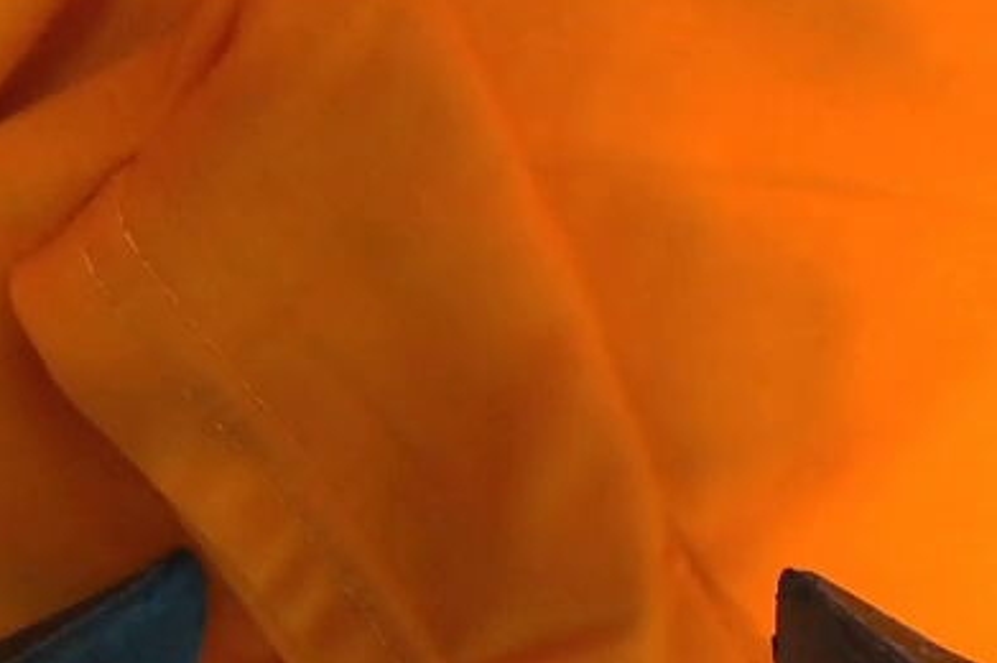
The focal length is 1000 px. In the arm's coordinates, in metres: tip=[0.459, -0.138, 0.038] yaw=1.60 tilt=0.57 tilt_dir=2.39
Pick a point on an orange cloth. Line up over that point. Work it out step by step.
Orange cloth: pixel (518, 251)
Where the gripper would land: (468, 563)
Offset right in the image ≈ 0.009 m
Offset up in the image ≈ 0.048 m
Image right, in the arm's axes = (cos(yaw), sin(yaw)) = (cos(1.60), sin(1.60)) = (-0.029, 1.000)
Image up, in the arm's axes = (-sin(yaw), cos(yaw)) = (-1.000, -0.029)
Move = offset right × image right + offset up × image up = 0.009 × (-0.029, 1.000) + 0.048 × (-1.000, -0.029) = (-0.048, 0.008) m
New position = tip + move = (0.459, -0.138) + (-0.048, 0.008) = (0.411, -0.130) m
Distance to move = √((-0.048)² + 0.008²) = 0.049 m
Lined up to begin with (within 0.02 m)? 0.049 ≥ 0.02, so no
